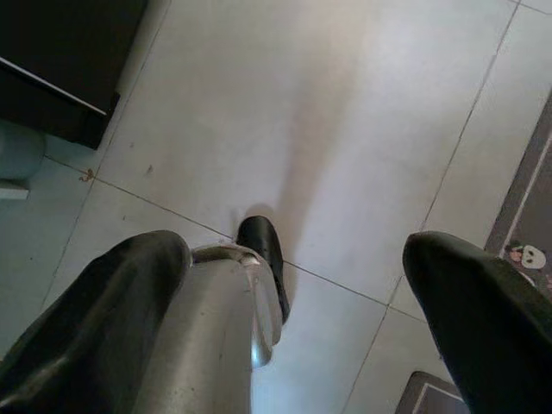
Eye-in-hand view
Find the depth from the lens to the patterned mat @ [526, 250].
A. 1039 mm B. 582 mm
B

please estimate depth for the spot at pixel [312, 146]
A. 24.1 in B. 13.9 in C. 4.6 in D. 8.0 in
A

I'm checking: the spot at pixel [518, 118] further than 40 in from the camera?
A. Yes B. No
B

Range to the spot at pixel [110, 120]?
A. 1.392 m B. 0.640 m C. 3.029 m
B

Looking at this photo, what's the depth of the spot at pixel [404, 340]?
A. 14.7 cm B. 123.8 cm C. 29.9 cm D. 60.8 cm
D

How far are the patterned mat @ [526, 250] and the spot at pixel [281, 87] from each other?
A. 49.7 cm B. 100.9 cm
A

